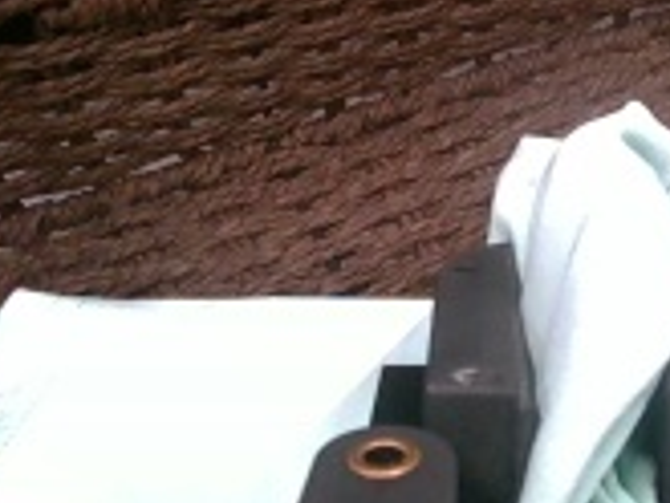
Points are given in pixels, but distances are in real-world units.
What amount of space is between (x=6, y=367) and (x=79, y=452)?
0.034 m

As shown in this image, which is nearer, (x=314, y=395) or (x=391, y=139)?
(x=314, y=395)

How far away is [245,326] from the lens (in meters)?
0.225

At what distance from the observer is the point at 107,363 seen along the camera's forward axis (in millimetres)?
221

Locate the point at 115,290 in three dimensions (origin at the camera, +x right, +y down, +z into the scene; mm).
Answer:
(-58, 11, 253)

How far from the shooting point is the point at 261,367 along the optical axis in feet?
0.709

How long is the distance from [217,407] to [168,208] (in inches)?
3.14

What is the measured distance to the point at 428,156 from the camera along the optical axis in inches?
10.76

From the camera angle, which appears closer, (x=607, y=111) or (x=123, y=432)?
(x=123, y=432)

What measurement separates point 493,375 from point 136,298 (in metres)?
0.184

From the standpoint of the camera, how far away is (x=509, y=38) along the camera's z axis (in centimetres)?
28.5

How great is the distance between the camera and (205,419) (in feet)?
0.681

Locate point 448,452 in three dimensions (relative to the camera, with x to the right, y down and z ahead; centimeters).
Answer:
(0.9, 1.6, 7.0)

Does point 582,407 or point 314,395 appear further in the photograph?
point 314,395

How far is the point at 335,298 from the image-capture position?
0.243 m

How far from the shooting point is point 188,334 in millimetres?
225

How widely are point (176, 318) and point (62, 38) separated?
0.076 m
